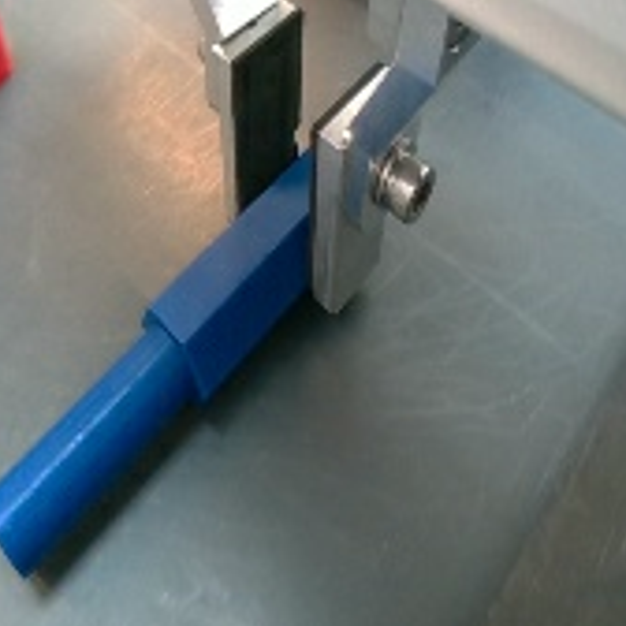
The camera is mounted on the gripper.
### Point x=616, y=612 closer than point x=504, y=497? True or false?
True.

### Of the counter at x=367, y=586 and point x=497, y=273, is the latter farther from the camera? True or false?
True.

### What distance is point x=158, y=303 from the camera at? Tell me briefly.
Estimated at 13 cm.

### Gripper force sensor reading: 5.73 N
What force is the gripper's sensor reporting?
5.73 N

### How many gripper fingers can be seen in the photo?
Two

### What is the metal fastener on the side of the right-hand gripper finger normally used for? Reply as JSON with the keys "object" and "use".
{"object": "bolt", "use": "fastening parts together"}

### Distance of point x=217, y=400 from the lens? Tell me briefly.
Somewhere near 14 cm.

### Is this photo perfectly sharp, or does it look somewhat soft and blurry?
Somewhat soft and blurry

